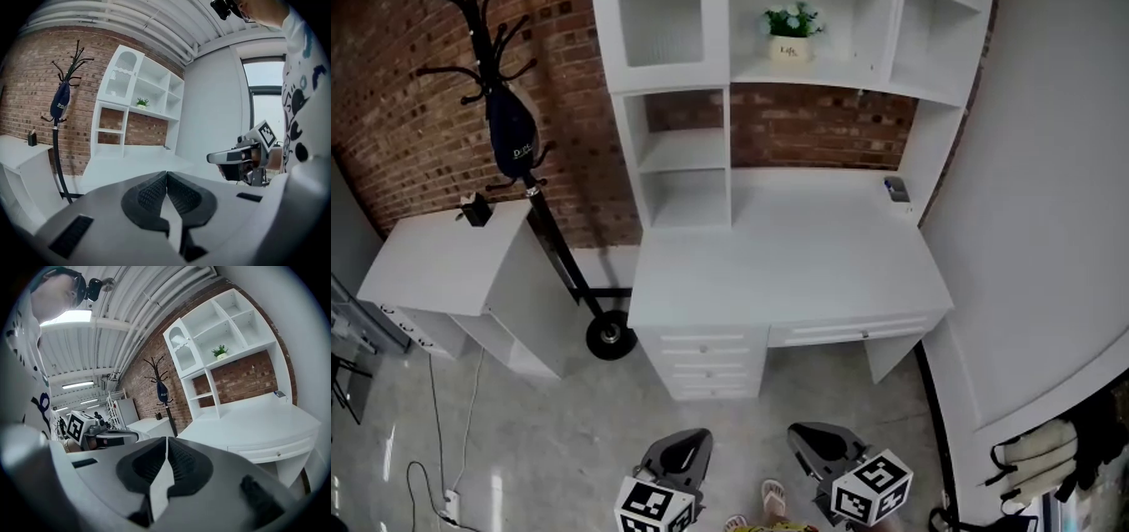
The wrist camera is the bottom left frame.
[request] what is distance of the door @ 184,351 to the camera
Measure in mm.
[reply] 751 millimetres
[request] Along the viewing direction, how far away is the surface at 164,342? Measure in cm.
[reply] 127 centimetres
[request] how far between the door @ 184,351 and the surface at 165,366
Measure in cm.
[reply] 66 centimetres
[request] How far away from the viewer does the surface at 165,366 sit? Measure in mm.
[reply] 1376 millimetres
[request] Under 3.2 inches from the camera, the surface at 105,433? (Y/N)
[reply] N
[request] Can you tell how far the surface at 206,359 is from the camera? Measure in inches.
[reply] 31 inches
